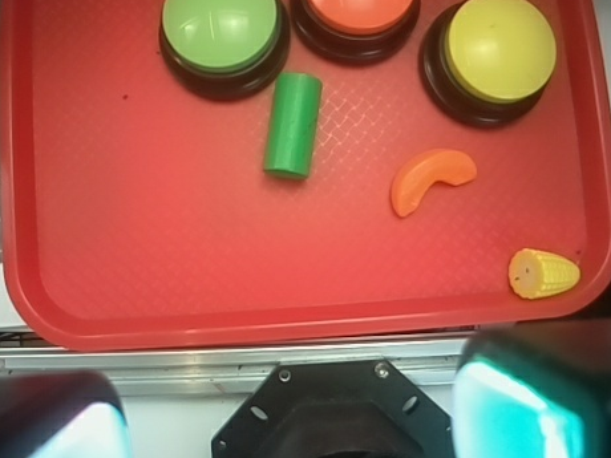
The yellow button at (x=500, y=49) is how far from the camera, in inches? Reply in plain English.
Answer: The distance from the camera to the yellow button at (x=500, y=49) is 10.7 inches.
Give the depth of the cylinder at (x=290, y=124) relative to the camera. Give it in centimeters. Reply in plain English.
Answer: In this image, the depth of the cylinder at (x=290, y=124) is roughly 27.5 centimeters.
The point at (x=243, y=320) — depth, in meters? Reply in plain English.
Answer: The estimated depth of the point at (x=243, y=320) from the camera is 0.282 meters.
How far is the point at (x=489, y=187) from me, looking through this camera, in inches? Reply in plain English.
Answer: From where the picture was taken, the point at (x=489, y=187) is about 11.8 inches away.
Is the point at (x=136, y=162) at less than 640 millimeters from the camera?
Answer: yep
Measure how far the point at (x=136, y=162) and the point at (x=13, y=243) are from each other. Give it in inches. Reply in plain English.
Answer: The real-world distance between the point at (x=136, y=162) and the point at (x=13, y=243) is approximately 3.7 inches.
